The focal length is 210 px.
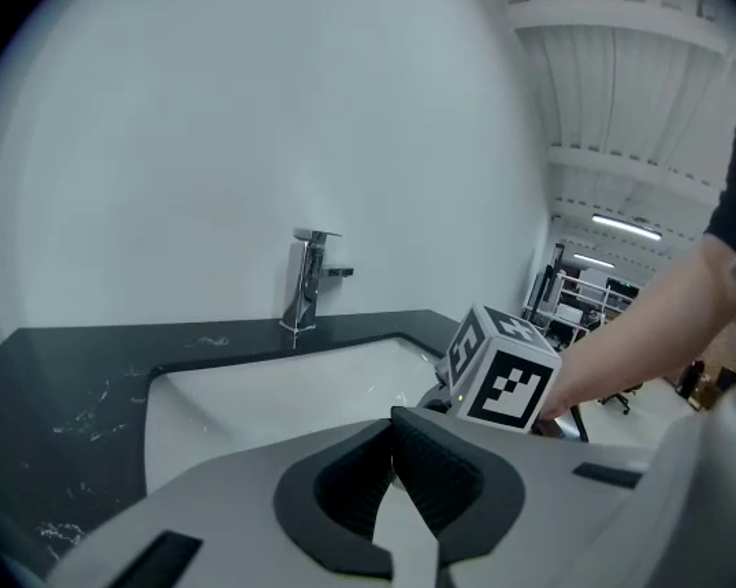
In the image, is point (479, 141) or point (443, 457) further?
point (479, 141)

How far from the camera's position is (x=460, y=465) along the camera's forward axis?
0.171ft

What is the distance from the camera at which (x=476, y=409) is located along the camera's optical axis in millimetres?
117

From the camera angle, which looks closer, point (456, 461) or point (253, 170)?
point (456, 461)

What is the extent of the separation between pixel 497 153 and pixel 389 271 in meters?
0.87

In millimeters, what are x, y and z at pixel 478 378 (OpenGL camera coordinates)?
(71, -55, -116)

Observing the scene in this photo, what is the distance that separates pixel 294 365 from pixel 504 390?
0.897ft

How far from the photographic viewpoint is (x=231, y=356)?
0.783 feet

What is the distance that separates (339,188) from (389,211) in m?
0.14

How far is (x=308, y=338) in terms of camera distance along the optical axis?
33.8cm

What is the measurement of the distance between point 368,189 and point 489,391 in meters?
0.44

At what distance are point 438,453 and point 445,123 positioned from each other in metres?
0.77

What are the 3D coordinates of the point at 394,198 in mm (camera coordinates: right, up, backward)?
(62, 235, -486)

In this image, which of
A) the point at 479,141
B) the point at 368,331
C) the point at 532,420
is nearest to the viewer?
the point at 532,420

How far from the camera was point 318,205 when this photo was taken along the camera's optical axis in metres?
0.37

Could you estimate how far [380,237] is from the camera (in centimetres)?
49.4

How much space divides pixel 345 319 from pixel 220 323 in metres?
0.25

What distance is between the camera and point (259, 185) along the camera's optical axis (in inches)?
11.68

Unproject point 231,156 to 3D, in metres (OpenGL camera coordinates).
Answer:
(-0.206, 0.207, -0.255)

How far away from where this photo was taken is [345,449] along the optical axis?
0.217 ft

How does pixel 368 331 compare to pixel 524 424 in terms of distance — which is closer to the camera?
pixel 524 424

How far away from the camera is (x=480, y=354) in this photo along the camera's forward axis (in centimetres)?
12.0

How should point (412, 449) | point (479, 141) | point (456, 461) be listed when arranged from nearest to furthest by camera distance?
point (456, 461), point (412, 449), point (479, 141)
